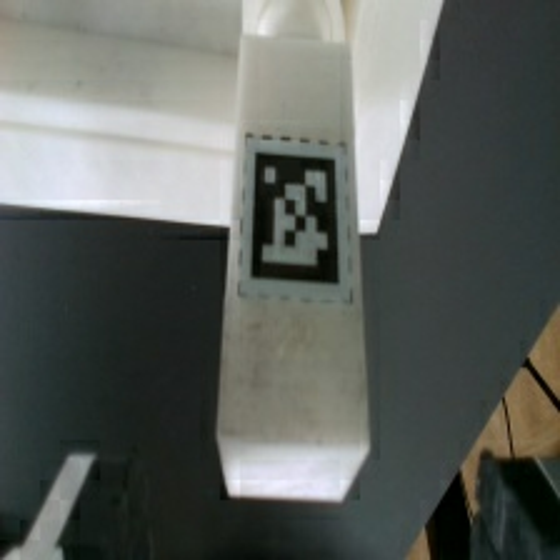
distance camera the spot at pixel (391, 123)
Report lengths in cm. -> 14.2cm
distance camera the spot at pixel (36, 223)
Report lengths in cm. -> 18.7cm
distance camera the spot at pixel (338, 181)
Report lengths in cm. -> 9.5cm
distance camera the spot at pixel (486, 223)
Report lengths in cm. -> 21.4cm
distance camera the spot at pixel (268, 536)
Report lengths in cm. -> 37.4cm
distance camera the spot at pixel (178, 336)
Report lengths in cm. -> 23.2cm
